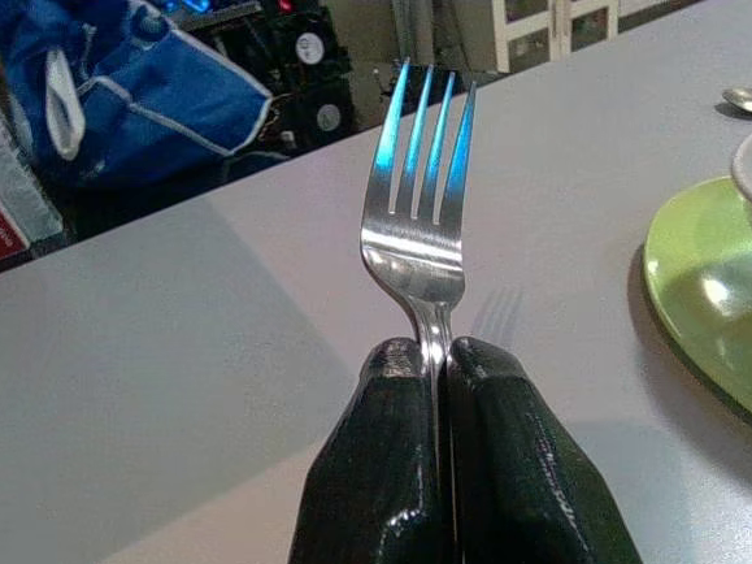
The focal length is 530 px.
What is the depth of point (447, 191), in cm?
13.3
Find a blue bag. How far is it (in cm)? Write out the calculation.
Position in the image: (122, 103)
Edge pixels: (13, 93), (269, 93)
Size in the image = 269 - 13 = 256 px
Actual size: about 28.1 cm
Depth = focal length * actual size / size in the image = 530 * 28.1 / 256 = 58.2 cm
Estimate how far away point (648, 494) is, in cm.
18.6
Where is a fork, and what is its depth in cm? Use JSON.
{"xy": [411, 247], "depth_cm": 12.6}
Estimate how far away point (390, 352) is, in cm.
9.0
